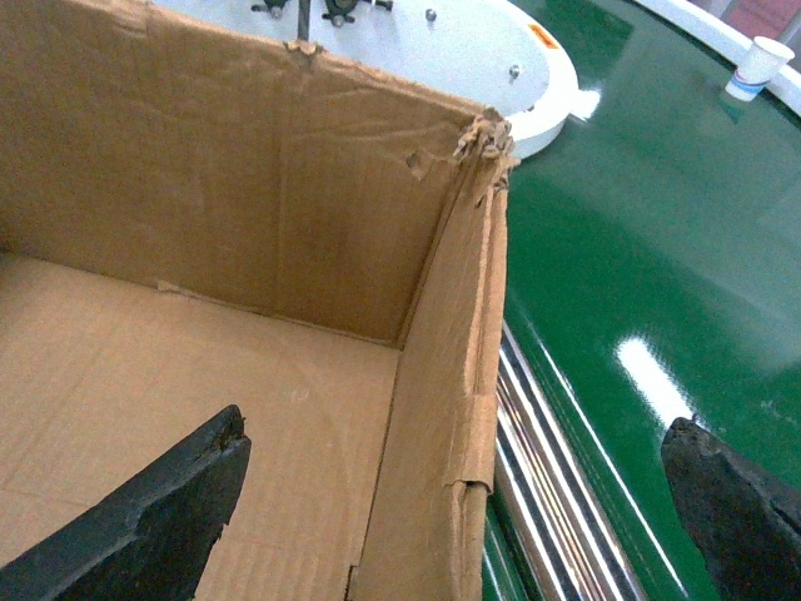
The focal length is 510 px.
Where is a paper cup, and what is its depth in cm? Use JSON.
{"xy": [760, 69], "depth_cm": 89.9}
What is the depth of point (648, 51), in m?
0.97
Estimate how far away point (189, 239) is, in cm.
32.0
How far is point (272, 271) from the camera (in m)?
0.33
